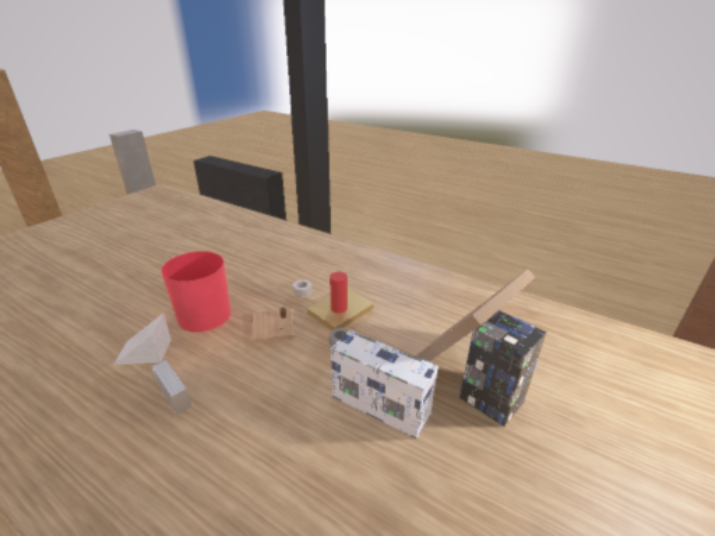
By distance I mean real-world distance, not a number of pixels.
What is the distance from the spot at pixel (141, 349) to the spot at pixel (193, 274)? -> 6.3 inches
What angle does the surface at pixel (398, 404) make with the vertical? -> 0 deg
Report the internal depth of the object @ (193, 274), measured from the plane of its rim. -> 3.6 inches
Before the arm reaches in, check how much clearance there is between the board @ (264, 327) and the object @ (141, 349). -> 5.0 inches
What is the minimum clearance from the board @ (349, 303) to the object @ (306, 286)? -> 1.6 inches
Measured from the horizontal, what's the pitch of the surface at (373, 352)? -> 0 deg
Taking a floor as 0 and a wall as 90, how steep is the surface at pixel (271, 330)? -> 2 deg
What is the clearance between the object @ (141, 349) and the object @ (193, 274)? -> 1.0 inches
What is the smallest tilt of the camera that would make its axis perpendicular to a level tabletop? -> 59 deg
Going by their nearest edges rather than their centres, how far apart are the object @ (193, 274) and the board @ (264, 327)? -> 1.5 inches
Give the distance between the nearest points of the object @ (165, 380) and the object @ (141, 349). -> 1.6 inches
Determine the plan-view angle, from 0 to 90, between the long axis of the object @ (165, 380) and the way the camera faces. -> 42 deg
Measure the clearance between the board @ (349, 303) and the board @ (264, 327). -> 1.0 inches
